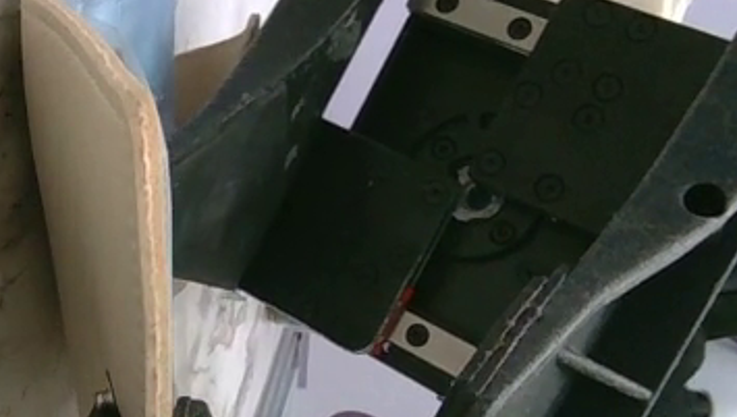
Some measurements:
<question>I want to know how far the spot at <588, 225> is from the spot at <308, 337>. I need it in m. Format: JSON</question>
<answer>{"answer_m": 0.561}</answer>
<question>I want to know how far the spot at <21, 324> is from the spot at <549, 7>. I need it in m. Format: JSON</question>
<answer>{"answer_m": 0.155}</answer>
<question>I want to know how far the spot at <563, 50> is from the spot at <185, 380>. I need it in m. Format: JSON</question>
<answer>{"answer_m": 0.173}</answer>
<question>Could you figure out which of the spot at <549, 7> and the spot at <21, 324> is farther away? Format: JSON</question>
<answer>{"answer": "spot at <549, 7>"}</answer>
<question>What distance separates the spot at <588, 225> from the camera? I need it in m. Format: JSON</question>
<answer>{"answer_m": 0.219}</answer>
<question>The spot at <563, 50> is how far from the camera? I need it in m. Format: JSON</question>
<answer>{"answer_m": 0.229}</answer>
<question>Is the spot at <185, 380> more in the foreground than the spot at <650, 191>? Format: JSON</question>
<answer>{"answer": false}</answer>
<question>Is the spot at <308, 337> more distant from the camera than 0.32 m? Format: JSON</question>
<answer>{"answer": true}</answer>
